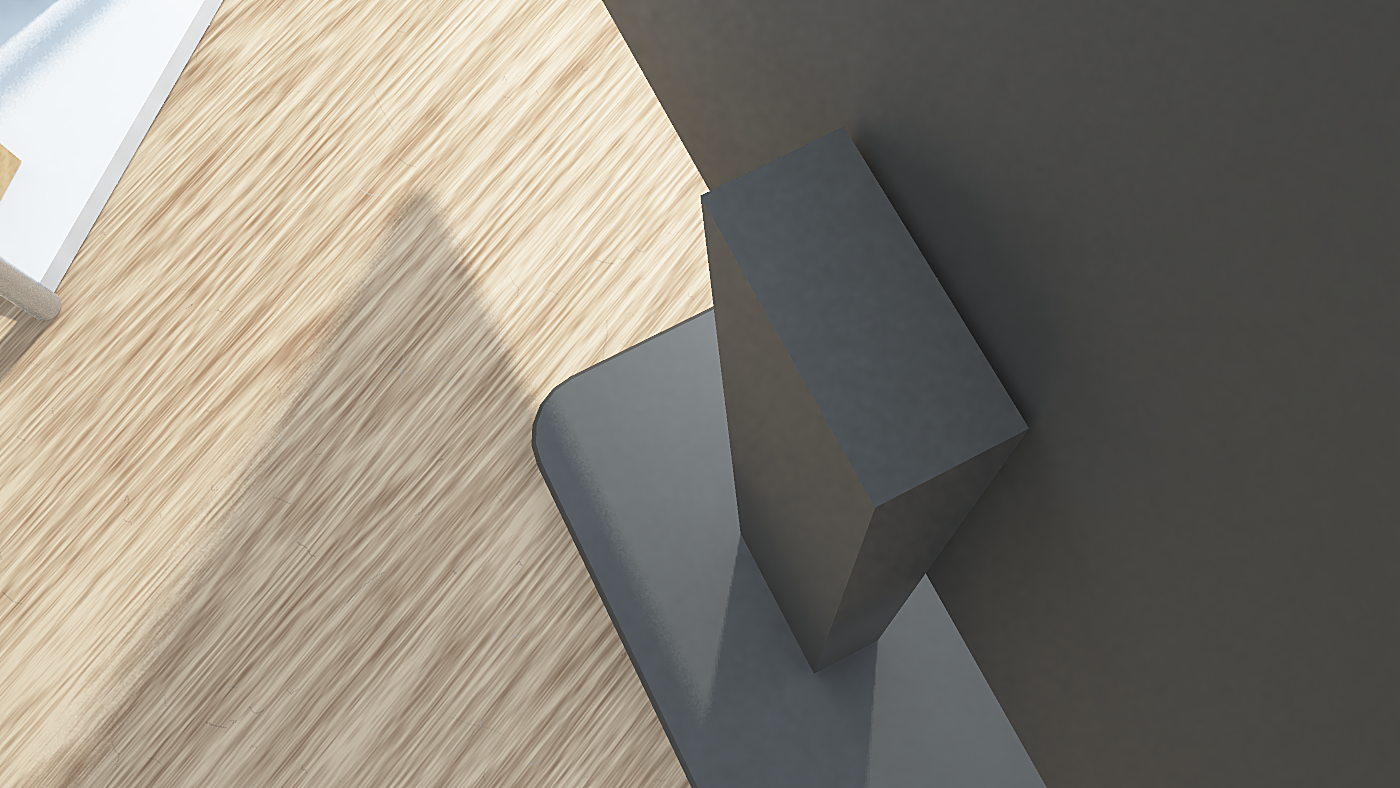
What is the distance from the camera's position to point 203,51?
536 millimetres

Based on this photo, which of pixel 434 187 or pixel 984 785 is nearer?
pixel 984 785

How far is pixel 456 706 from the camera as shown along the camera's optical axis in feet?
1.477

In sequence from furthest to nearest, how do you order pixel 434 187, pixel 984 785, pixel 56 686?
pixel 434 187 → pixel 56 686 → pixel 984 785

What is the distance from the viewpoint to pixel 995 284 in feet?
0.564

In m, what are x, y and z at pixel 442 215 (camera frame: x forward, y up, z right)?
(0.508, 0.071, -0.103)

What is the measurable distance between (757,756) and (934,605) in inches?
3.15

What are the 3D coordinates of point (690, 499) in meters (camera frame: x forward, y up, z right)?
(0.458, -0.038, -0.003)

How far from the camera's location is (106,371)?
0.495 meters

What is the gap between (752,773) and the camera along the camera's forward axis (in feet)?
1.405

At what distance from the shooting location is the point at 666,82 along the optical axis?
0.330 metres

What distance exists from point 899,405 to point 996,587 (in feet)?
0.268

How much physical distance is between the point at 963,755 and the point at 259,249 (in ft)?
1.080

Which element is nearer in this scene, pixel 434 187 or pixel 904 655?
pixel 904 655

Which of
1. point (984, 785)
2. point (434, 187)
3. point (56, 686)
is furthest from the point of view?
point (434, 187)

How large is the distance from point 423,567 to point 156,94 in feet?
0.754

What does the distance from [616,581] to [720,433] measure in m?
0.065

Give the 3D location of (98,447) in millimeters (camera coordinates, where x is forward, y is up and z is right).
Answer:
(486, -20, -230)

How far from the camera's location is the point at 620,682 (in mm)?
449

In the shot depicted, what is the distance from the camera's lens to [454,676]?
45.3cm

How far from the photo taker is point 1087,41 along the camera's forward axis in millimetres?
119

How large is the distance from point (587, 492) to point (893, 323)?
0.285m

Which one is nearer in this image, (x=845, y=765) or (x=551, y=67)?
(x=845, y=765)
